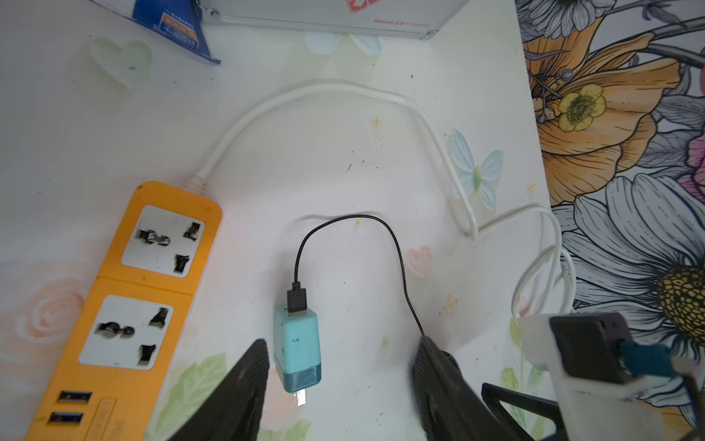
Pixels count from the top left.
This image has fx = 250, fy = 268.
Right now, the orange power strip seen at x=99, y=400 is 14.4 centimetres from the gripper tips.
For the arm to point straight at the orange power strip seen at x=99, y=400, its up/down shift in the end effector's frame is 5.6 centimetres down.
